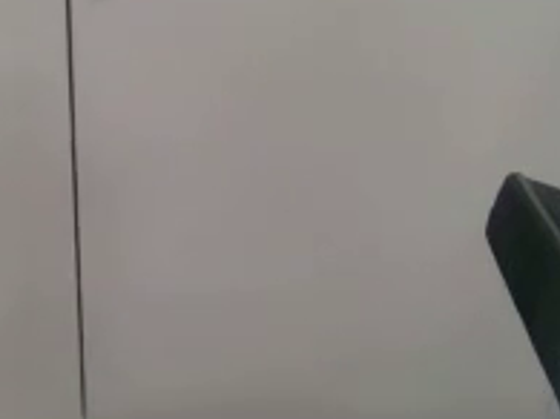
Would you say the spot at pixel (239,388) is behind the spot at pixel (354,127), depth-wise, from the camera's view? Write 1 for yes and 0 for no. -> 1
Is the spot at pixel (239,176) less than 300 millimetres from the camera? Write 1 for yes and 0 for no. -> 0
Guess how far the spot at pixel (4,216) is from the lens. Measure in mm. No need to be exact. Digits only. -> 657
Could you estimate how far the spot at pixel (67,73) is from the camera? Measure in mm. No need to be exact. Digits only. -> 605
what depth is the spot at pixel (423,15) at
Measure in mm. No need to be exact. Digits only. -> 633
